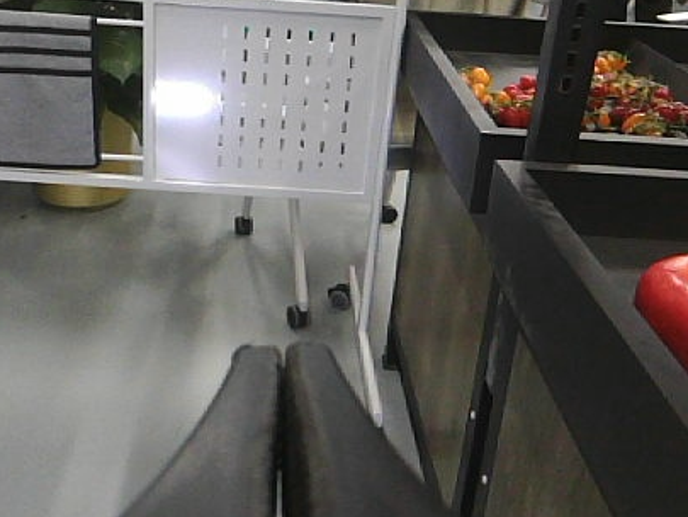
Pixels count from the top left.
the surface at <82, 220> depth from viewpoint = 92 inches
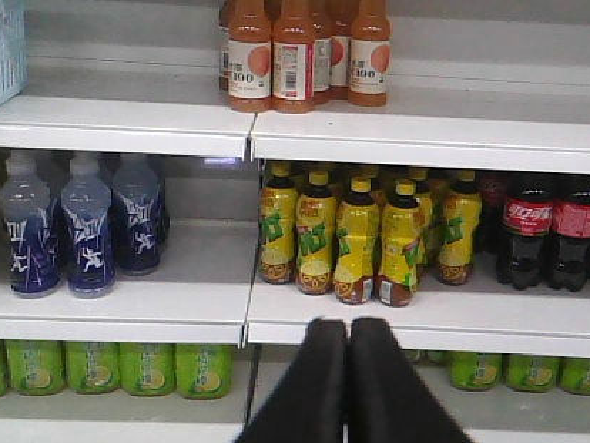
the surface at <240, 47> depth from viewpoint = 40 inches
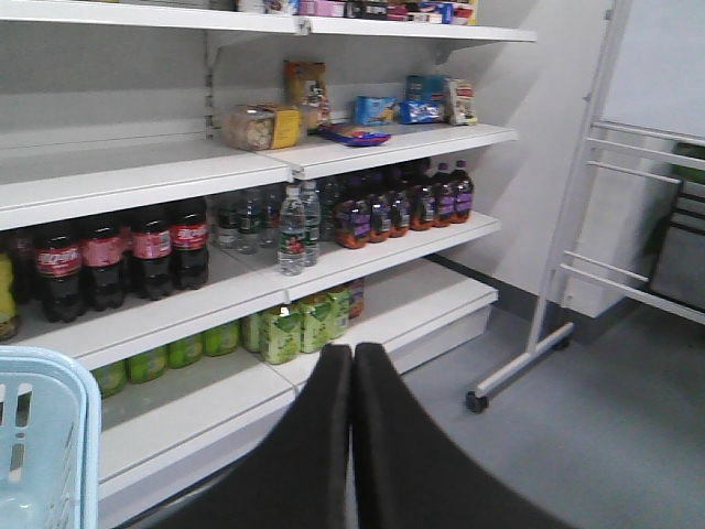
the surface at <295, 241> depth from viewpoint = 51 inches
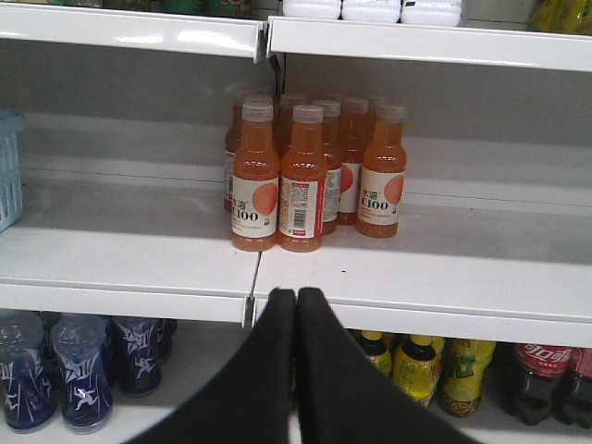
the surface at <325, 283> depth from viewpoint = 22 inches
